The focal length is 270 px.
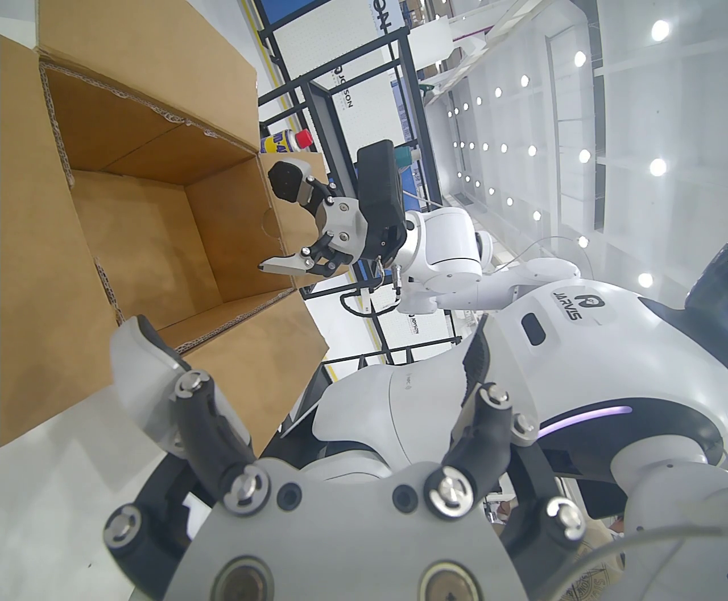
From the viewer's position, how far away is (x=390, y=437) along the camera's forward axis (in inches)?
18.92

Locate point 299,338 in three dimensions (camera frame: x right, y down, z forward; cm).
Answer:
(-7.4, 5.0, 41.3)

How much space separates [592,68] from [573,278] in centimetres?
533.1

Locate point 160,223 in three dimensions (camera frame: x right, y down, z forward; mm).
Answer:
(-285, -123, 403)

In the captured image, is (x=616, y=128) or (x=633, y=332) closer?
(x=633, y=332)

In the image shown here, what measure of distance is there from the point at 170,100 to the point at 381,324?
3606 millimetres

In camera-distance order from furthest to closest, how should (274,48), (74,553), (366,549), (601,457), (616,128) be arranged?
(616,128)
(274,48)
(601,457)
(74,553)
(366,549)

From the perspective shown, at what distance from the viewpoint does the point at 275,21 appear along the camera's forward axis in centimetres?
229.4

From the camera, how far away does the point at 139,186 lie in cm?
37.8

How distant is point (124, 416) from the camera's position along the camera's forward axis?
30.5 cm

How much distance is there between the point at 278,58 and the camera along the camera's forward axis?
243.3 centimetres

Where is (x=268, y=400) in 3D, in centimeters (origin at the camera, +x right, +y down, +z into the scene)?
(-8.8, 10.5, 30.0)

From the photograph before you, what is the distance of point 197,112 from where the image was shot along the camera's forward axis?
11.46 inches

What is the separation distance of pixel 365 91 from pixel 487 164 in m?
4.317

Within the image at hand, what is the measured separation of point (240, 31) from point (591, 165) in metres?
4.984

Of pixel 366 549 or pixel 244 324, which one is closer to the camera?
pixel 366 549

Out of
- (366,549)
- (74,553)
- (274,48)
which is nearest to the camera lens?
(366,549)

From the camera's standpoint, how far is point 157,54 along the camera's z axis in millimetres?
232

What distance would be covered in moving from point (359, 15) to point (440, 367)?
3171mm

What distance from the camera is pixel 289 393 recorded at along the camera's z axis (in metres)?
0.341

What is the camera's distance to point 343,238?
29.9cm

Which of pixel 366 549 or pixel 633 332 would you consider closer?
pixel 366 549

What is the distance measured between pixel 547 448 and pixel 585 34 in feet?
18.497
